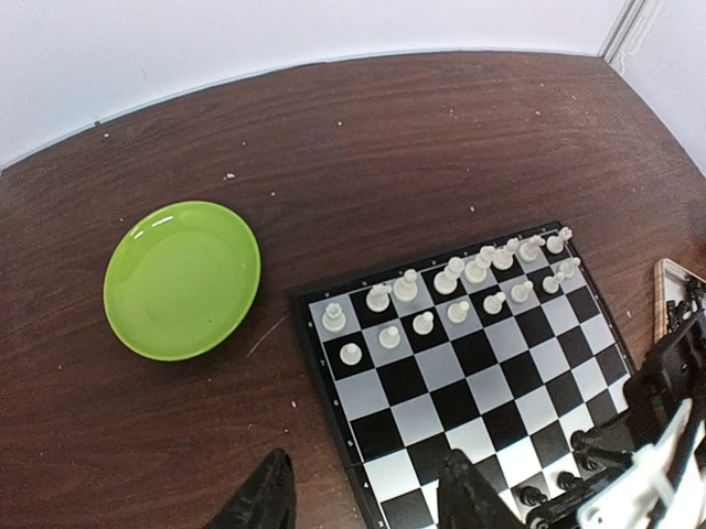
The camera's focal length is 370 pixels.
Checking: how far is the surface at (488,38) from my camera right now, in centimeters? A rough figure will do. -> Estimated at 53 cm.
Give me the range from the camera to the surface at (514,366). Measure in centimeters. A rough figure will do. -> It's about 28 cm away.
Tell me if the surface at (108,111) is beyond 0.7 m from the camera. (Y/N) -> N.
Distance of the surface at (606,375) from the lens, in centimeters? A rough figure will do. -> I'd estimate 28 cm.
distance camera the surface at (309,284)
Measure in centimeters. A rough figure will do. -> It's about 32 cm away.
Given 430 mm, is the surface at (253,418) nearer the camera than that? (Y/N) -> Y.
